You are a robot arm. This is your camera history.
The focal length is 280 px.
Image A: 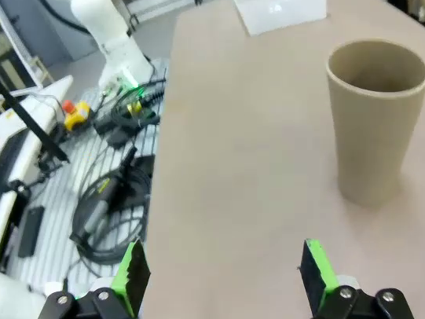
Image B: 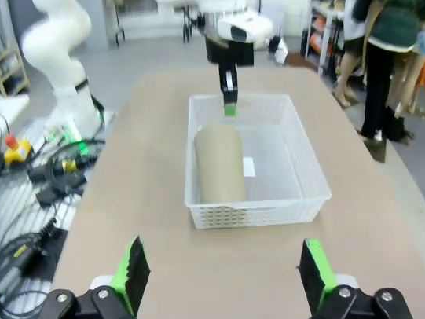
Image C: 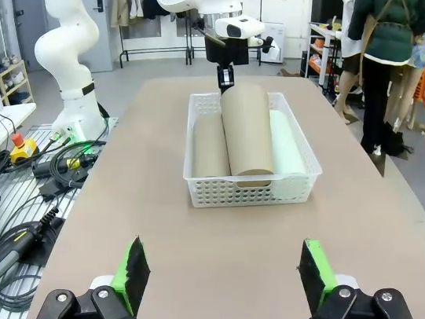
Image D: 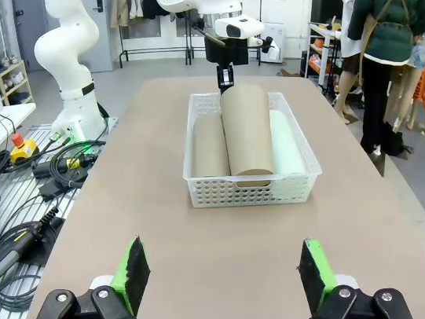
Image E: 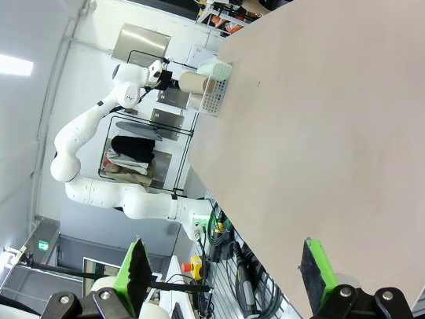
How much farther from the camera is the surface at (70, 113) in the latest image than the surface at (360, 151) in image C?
3359 mm.
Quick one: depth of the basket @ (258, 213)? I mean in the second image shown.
412 mm.
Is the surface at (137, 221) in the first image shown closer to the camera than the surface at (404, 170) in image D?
Yes.
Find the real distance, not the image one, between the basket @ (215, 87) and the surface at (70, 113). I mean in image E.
3730 mm.
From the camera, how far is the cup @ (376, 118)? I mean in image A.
180 mm.
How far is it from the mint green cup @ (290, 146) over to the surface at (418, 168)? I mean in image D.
2080 mm.
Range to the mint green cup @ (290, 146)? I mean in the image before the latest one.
471 mm.
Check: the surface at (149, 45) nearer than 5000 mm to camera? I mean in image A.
Yes.
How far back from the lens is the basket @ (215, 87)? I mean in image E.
944 mm.
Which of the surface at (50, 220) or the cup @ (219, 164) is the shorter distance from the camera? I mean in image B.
The cup @ (219, 164).
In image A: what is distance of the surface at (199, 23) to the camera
766 mm.
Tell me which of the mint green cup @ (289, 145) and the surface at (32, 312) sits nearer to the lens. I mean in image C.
The surface at (32, 312).
